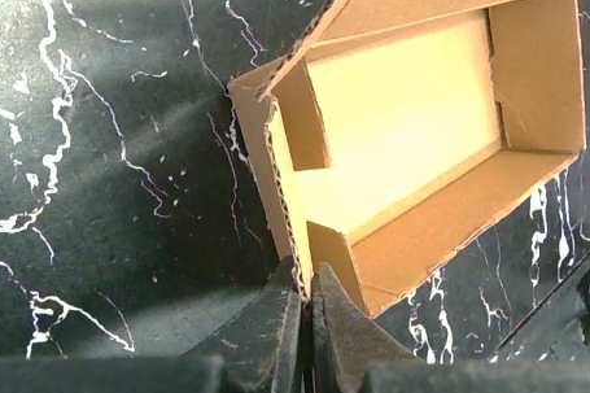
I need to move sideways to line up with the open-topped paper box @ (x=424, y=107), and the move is 6 centimetres to the right.
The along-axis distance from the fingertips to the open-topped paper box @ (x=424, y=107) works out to 13 centimetres.
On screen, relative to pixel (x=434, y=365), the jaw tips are higher.
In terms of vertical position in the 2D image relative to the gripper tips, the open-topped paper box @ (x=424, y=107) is further up.
